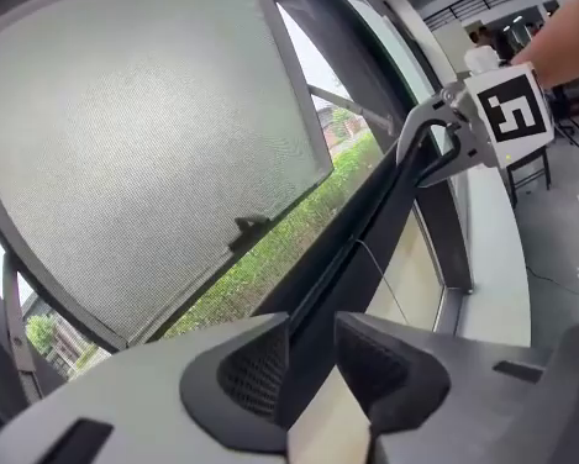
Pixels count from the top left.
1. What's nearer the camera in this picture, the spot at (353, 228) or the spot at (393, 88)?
The spot at (353, 228).
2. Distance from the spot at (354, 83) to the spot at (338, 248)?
51.0 cm.
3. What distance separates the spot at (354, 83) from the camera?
42.0 cm.
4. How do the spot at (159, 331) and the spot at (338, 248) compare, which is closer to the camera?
The spot at (338, 248).
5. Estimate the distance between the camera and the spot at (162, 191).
34.8 cm.
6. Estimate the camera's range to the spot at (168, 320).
34.6 cm.
